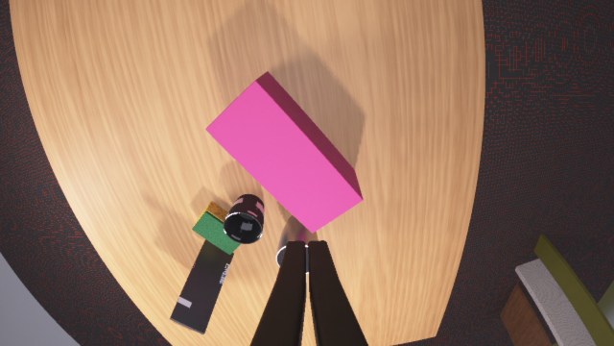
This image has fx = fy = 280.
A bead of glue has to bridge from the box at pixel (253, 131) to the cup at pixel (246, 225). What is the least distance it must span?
67 millimetres
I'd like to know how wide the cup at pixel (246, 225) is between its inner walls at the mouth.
66 millimetres
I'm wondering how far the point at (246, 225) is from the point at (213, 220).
63 millimetres
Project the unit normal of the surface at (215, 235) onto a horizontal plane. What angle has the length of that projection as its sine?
0°
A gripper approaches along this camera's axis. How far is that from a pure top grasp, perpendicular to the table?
27°
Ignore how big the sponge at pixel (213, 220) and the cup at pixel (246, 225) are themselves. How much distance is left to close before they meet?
8 millimetres
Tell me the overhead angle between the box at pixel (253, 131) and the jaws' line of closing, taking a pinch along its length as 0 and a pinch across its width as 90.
50°
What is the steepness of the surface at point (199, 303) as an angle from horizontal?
76°
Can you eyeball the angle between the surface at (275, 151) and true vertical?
90°
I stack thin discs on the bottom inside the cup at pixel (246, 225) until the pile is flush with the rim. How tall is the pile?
62 millimetres
